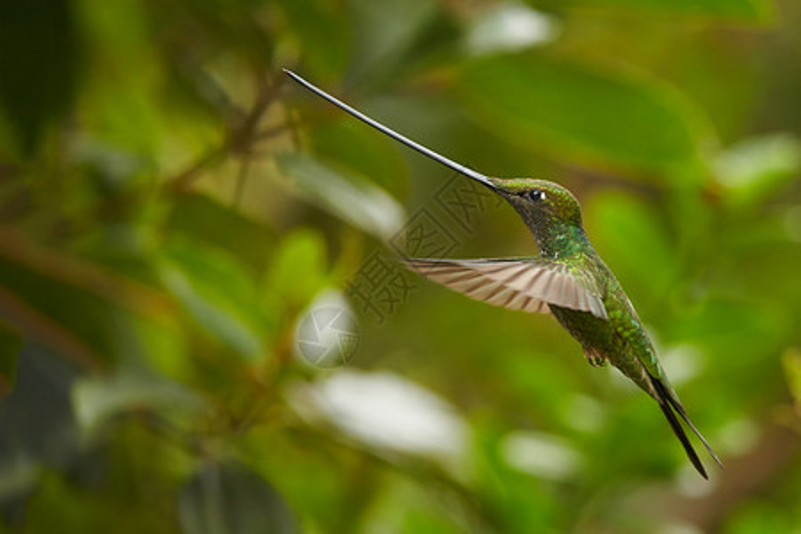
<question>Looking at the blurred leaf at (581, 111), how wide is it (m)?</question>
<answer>0.055</answer>
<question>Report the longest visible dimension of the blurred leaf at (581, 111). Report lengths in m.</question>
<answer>0.148</answer>
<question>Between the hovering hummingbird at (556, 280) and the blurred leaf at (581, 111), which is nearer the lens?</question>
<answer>hovering hummingbird</answer>
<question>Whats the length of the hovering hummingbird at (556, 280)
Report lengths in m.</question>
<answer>0.206</answer>
